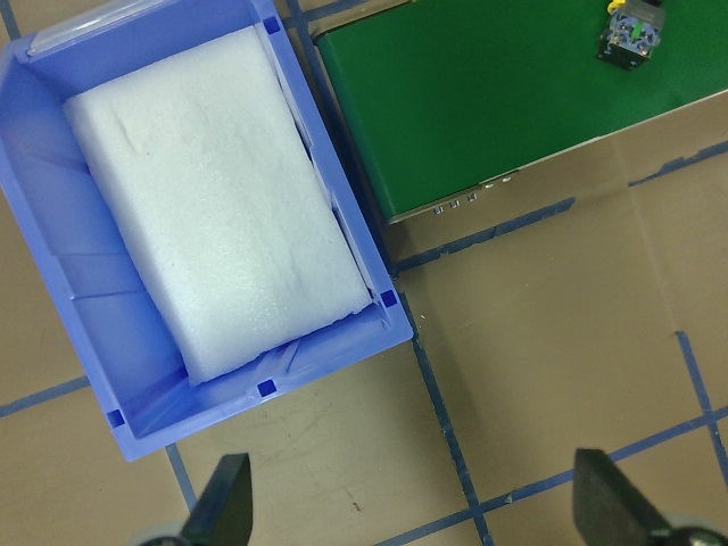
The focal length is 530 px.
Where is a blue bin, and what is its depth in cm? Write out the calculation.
Location: (127, 352)
Edge pixels: (37, 265), (328, 142)
Apparent span = sqrt((328 - 37)^2 + (265 - 142)^2) = 316 px
Physical span ≈ 20.3 cm
Depth = focal length * physical span / apparent span = 530 * 20.3 / 316 = 34.0 cm
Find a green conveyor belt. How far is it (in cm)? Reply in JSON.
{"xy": [458, 91], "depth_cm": 40.4}
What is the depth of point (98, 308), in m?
0.356
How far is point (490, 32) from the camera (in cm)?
40.6
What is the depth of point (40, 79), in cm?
40.3
